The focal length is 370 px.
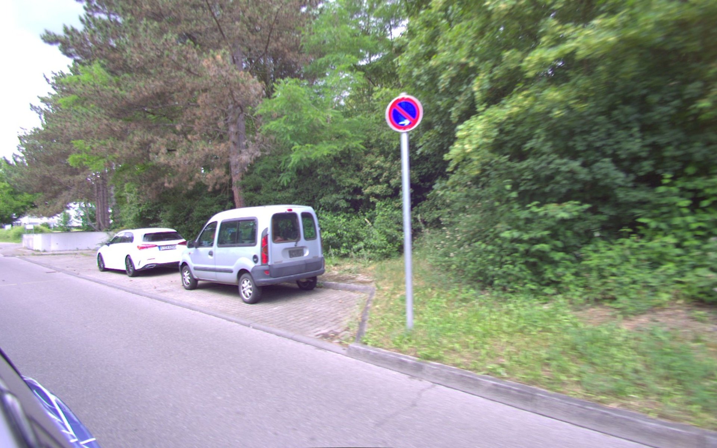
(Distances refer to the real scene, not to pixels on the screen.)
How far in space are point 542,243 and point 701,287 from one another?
1603 mm

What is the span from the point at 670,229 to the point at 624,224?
436 mm

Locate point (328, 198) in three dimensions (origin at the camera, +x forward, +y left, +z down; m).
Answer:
(11.41, 0.74, -0.72)

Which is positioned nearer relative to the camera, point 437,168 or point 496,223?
point 496,223

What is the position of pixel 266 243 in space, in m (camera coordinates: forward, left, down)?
(6.62, 1.54, 0.36)

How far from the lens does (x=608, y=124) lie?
4.13 metres

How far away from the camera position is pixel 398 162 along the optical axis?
1153 centimetres

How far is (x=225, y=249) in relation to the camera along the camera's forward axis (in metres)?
7.42

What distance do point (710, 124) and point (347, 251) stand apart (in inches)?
315

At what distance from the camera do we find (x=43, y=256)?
22.0m

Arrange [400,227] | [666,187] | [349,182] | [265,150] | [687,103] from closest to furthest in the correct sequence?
[687,103]
[666,187]
[400,227]
[349,182]
[265,150]

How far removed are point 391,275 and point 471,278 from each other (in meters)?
1.94

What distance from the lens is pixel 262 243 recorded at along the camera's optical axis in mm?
6668

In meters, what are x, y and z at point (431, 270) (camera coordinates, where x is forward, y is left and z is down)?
(7.63, -1.61, 0.96)

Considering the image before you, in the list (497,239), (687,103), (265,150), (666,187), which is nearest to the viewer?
(687,103)

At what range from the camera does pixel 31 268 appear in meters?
16.2

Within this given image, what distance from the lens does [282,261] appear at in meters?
6.87

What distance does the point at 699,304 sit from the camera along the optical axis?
3.65 metres

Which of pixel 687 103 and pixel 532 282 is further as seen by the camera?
pixel 532 282

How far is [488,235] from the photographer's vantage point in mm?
6096

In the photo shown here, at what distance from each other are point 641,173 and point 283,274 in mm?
5453

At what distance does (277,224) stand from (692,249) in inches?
229
